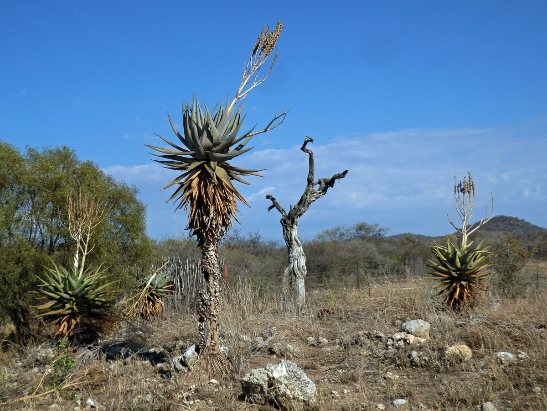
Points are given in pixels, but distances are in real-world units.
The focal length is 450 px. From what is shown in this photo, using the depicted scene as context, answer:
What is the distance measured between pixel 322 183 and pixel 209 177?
582 cm

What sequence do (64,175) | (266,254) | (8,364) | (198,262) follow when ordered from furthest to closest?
1. (266,254)
2. (198,262)
3. (64,175)
4. (8,364)

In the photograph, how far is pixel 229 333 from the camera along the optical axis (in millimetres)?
7449

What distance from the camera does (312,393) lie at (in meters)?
5.41

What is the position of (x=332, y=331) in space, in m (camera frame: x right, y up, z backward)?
(1.14, -2.43, -8.66)

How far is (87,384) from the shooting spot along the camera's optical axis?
6504 millimetres

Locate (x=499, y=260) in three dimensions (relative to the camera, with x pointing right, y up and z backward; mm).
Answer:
(5782, -1415, -11422)

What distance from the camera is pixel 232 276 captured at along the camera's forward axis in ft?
54.9

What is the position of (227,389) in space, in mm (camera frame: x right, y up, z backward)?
(-635, -2525, -6137)

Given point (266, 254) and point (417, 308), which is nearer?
point (417, 308)

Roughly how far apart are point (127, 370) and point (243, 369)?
1.86 metres

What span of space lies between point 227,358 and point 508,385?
3.92 metres

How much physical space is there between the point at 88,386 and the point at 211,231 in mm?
2825

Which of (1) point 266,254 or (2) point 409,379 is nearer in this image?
(2) point 409,379

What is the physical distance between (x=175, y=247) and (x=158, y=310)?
8.57 m

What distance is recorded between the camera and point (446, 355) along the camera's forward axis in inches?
263

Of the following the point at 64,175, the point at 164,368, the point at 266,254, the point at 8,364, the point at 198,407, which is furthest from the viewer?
the point at 266,254

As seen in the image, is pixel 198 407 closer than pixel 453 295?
Yes

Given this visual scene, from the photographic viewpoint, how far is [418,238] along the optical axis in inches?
1481

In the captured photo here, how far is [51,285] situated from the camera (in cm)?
841

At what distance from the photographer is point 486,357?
20.9 ft

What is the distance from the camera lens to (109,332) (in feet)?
31.7

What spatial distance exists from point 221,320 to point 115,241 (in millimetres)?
6740
